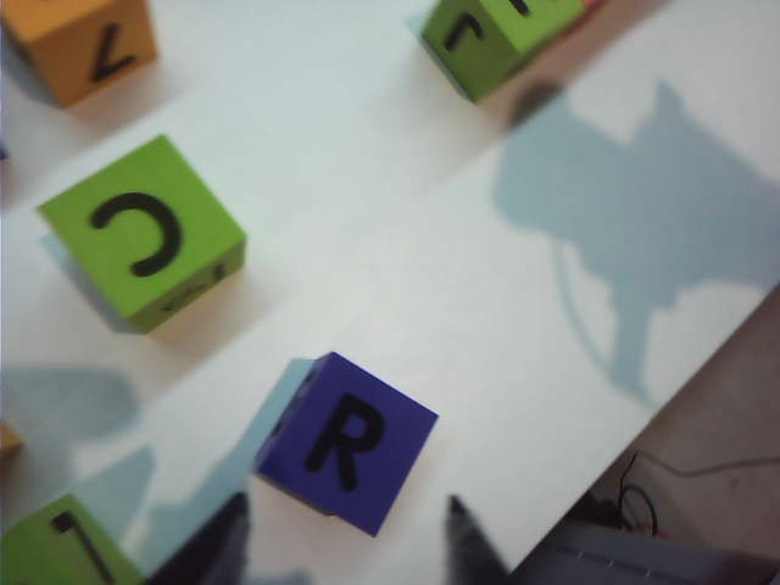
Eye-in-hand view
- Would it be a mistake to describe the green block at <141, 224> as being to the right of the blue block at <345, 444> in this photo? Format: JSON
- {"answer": "yes"}
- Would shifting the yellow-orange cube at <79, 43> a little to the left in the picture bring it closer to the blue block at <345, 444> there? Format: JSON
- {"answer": "no"}
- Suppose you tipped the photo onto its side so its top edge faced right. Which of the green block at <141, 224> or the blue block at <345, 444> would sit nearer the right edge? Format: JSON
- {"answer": "the green block"}
